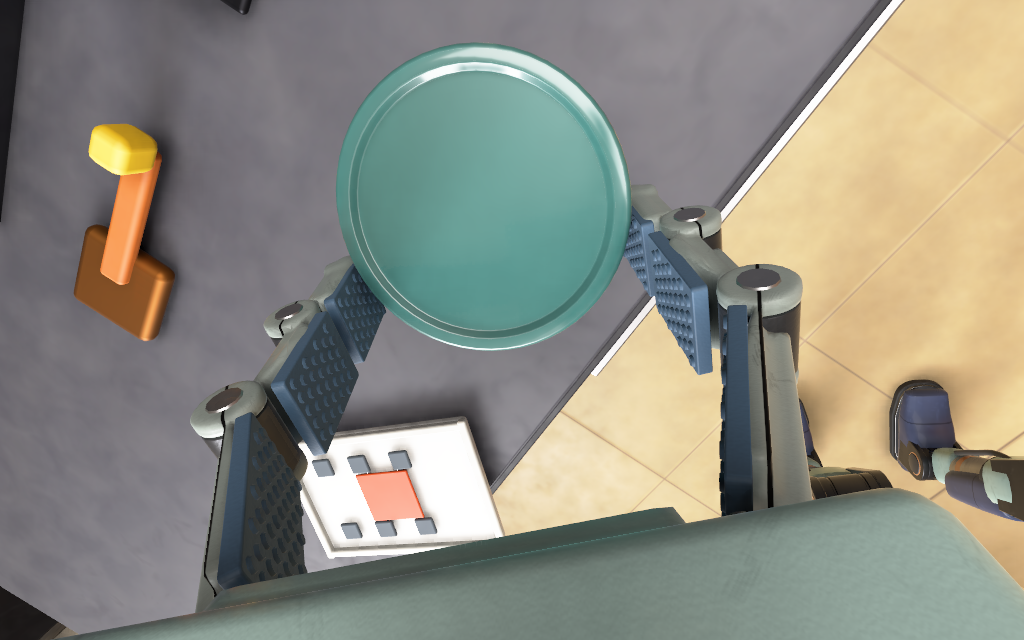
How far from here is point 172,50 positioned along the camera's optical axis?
0.935ft

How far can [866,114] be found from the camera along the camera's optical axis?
88.3 cm

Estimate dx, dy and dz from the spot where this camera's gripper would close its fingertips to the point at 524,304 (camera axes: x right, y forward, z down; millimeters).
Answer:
(10, -3, 10)

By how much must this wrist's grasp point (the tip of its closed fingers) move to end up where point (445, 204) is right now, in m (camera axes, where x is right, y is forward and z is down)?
(-0.014, -0.010, -0.021)

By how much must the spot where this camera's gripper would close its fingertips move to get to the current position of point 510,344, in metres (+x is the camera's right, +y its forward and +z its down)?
(0.006, 0.001, 0.023)

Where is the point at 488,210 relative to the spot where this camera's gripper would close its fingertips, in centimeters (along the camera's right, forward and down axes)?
(-0.1, -1.2, -1.8)

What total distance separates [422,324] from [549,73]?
0.086 m

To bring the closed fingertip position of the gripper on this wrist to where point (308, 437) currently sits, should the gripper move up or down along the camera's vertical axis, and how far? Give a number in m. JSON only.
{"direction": "down", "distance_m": 0.044}

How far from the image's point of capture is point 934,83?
33.38 inches

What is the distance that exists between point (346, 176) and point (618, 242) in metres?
0.086

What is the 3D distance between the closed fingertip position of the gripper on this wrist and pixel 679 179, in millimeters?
135

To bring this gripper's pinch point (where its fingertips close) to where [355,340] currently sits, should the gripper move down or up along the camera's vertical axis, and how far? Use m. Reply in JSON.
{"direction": "down", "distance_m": 0.021}

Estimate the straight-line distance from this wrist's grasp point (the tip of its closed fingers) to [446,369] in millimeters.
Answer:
166

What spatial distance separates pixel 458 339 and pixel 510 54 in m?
0.087

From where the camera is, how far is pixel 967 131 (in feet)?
2.830

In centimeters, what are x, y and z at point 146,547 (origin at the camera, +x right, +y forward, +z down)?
(-32.4, 45.9, 20.2)

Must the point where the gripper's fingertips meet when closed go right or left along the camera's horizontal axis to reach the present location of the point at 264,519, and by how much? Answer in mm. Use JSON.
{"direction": "left", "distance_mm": 38}

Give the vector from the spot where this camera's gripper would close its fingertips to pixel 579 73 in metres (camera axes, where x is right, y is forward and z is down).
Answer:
(0.038, 0.078, -0.103)

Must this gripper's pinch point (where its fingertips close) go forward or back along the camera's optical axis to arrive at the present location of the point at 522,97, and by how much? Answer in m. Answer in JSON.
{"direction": "back", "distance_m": 0.025}

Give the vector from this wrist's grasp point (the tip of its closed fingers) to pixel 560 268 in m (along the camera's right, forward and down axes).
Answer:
(0.021, -0.010, -0.001)
